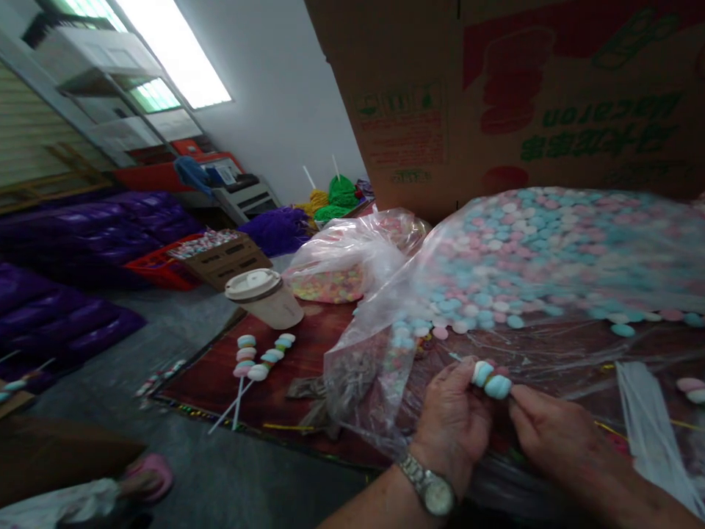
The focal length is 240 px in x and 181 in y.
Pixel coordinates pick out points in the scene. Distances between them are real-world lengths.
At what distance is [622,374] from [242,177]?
2787mm

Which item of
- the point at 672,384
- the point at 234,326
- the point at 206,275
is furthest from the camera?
the point at 206,275

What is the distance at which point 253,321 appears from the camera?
53.0 centimetres

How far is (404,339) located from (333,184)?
6.357 feet

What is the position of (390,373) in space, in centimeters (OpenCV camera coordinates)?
(5.6, 20.8, 33.4)

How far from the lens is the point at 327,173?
200.2 cm

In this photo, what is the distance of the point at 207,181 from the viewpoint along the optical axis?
218.8cm

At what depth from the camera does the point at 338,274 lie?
553 millimetres

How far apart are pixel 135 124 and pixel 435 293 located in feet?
8.359

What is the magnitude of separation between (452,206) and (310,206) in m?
1.841

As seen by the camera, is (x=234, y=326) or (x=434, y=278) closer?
(x=434, y=278)

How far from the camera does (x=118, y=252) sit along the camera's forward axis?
77.94 inches

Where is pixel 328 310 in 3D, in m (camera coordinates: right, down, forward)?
(-0.045, 0.127, 0.503)

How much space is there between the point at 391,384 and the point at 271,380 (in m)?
0.190

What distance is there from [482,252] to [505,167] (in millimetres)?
278

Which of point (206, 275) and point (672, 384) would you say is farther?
point (206, 275)

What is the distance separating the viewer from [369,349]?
362 millimetres

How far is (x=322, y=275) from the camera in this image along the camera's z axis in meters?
0.563

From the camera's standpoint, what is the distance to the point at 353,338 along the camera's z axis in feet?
1.105

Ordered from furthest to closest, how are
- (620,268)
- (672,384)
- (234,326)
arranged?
(234,326) → (620,268) → (672,384)

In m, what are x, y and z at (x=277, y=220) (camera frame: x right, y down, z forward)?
(-0.613, -0.502, 2.155)

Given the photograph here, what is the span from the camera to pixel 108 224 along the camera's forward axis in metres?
1.804
